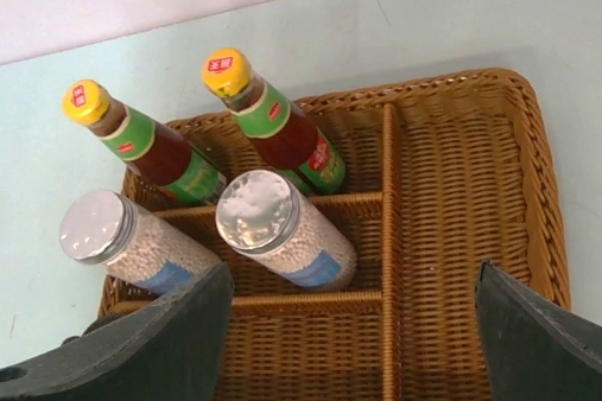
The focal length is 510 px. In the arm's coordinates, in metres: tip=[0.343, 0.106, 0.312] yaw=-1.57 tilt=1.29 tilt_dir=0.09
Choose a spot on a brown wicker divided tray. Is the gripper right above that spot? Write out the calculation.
Brown wicker divided tray: pixel (354, 364)
Where the gripper would land: (468, 372)
Offset right in the image: about -0.096 m
Offset up in the image: about 0.010 m
Image right, in the arm's axes = (cos(yaw), sin(yaw)) = (cos(-1.57), sin(-1.57)) = (0.001, -1.000)
Image up, in the arm's axes = (-sin(yaw), cos(yaw)) = (1.000, 0.001)
Move = offset right * image right + offset up * image up = -0.096 * (0.001, -1.000) + 0.010 * (1.000, 0.001) = (0.010, 0.096) m
Goal = tip + move = (0.343, 0.106) + (0.010, 0.096) = (0.353, 0.202) m
Distance to move = sqrt(0.010^2 + 0.096^2) = 0.097 m
Lined up (within 0.02 m)? 0.097 >= 0.02, so no
